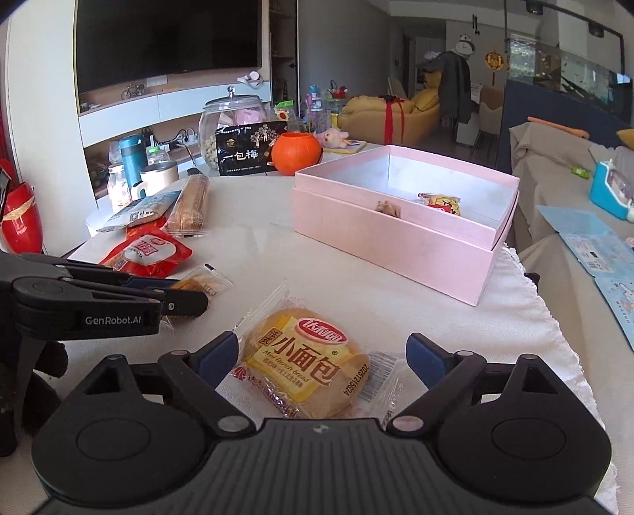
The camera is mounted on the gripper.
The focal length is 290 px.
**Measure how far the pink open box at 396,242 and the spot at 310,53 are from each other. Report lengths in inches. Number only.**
138.0

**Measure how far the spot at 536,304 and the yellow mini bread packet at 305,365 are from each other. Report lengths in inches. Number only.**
8.0

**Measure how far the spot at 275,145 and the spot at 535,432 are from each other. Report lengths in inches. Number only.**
35.2

